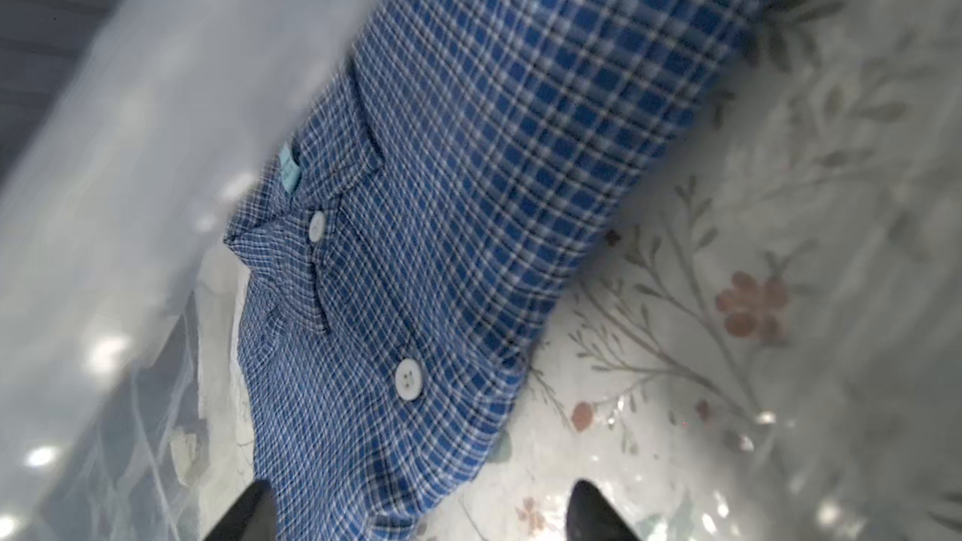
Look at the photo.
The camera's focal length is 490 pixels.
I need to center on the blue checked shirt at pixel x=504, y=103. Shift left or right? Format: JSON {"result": "right"}
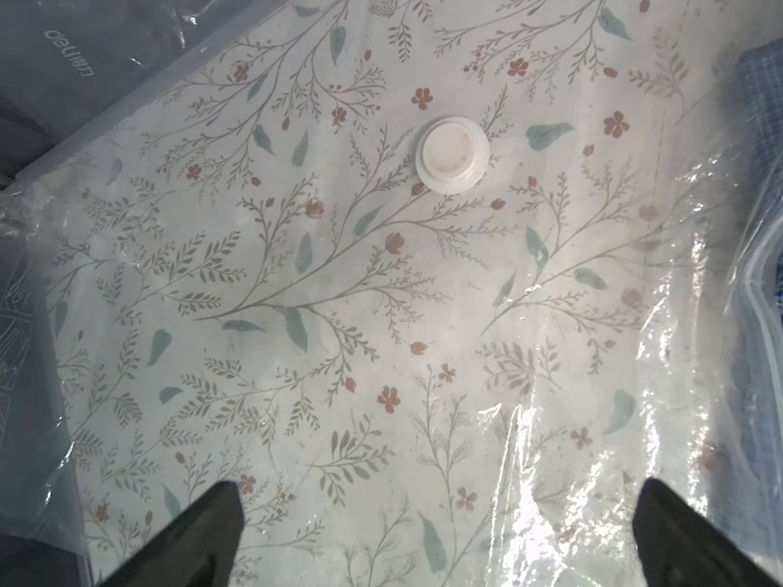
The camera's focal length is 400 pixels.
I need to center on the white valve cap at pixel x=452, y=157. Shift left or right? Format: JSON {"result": "right"}
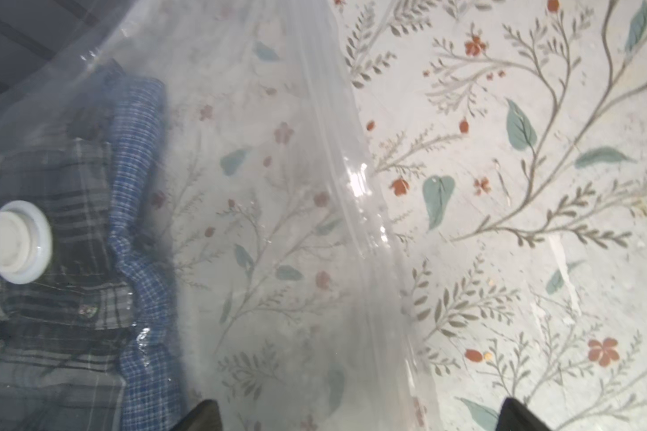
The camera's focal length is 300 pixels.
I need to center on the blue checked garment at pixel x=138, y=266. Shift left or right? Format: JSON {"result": "left"}
